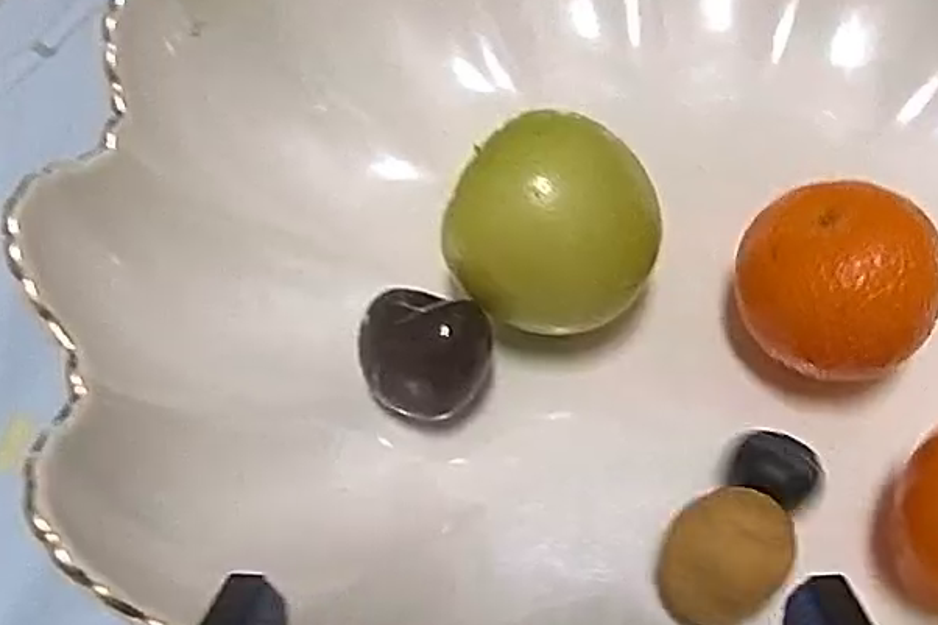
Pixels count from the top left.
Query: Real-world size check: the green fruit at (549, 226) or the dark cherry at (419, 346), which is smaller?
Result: dark cherry
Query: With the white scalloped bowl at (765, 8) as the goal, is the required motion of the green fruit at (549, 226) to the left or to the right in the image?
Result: right
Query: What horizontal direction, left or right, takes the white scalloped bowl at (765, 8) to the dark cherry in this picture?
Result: left
